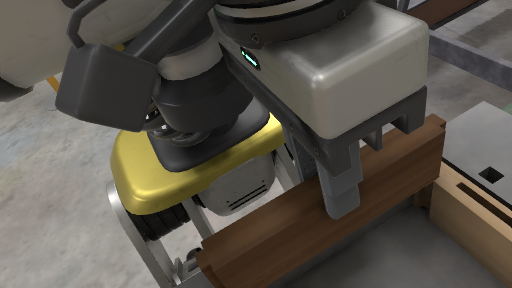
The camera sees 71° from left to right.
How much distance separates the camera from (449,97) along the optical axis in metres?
1.551

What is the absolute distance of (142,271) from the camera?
1336mm

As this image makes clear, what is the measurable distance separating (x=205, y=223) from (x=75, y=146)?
179.1cm

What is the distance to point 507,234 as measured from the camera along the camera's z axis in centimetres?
24.7

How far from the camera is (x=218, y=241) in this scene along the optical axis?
230 millimetres

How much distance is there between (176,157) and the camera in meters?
0.458

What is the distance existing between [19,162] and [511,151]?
2.367 metres

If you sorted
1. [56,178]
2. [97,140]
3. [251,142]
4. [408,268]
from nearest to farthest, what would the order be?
[408,268]
[251,142]
[56,178]
[97,140]

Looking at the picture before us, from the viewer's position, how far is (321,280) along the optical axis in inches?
12.38

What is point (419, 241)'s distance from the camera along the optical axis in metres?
0.316

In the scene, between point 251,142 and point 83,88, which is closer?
point 83,88

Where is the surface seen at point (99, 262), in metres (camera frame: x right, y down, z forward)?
(-0.615, 0.466, 1.417)

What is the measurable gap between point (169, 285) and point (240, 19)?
463 mm

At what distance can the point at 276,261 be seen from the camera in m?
0.242

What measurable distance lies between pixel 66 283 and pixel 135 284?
1.003ft

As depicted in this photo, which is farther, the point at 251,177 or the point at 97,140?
the point at 97,140

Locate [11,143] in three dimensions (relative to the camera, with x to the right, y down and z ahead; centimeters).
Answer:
(-152.0, -0.3, 224.0)

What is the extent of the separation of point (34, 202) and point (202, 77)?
185.1 centimetres

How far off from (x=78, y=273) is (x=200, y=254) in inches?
55.85

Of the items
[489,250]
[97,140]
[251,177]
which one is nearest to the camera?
[489,250]

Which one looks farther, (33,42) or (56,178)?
(56,178)

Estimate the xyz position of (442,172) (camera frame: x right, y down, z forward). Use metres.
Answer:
(0.152, 0.023, 0.294)

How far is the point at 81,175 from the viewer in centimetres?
183.3
